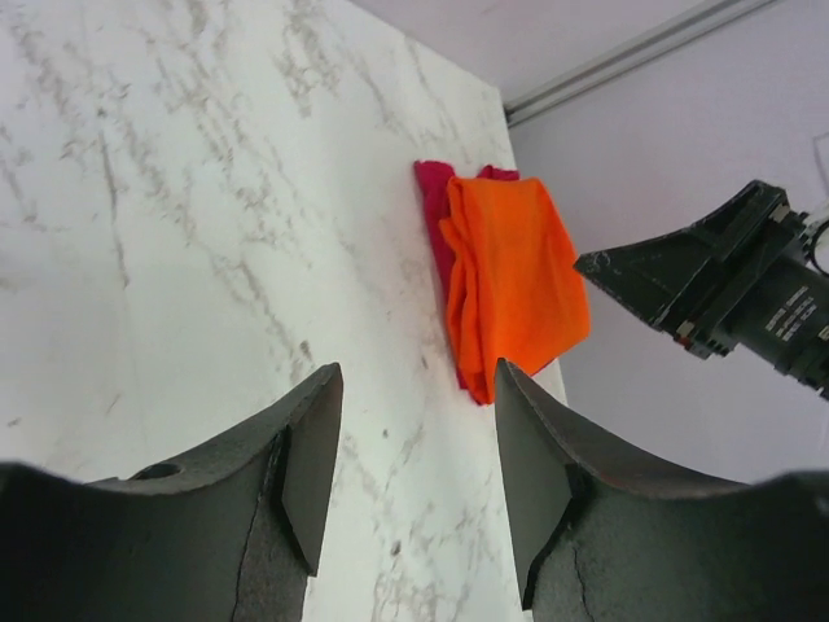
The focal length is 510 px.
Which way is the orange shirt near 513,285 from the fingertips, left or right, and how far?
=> 3.6 inches to the right.
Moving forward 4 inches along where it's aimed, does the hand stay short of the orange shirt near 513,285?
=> Yes.
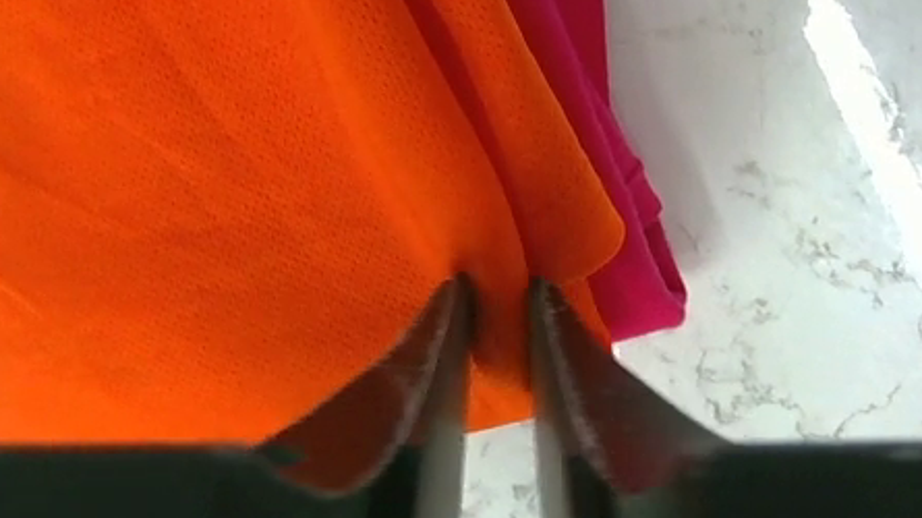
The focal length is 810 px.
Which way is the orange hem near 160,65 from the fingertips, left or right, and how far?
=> 2.6 inches to the left.
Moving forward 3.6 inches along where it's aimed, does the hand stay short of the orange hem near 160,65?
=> No.
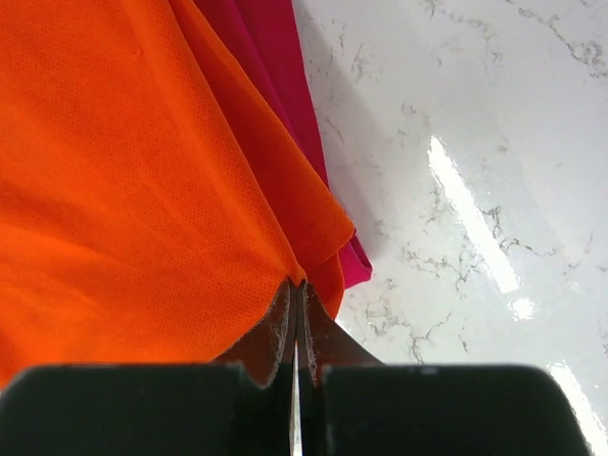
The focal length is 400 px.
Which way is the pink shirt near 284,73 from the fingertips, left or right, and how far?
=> 0.2 inches to the left.
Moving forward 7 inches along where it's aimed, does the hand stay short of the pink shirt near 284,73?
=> No.
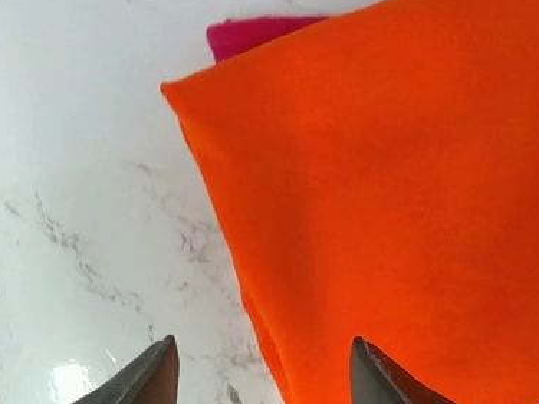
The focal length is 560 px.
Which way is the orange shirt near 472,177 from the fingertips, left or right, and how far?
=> 3.6 inches to the right.
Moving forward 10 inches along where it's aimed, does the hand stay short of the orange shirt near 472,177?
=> No.
